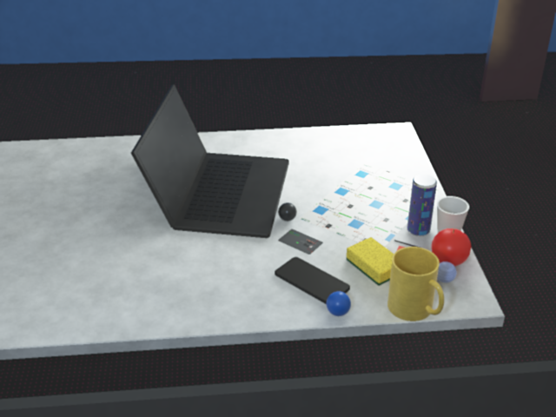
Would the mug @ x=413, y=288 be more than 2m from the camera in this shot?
Nope.
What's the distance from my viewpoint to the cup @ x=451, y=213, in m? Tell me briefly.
Estimated at 1.61m.
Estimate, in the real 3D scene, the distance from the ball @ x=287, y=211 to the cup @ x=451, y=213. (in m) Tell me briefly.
Somewhere around 0.36m.
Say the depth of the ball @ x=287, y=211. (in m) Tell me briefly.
1.70m, roughly.
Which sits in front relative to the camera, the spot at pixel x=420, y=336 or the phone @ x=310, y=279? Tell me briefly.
The phone @ x=310, y=279, I think.
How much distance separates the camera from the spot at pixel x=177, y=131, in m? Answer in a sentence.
The depth is 1.81m.
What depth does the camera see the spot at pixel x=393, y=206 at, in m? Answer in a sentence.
The depth is 1.77m.
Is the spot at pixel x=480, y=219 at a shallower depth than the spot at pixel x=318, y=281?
Nope.
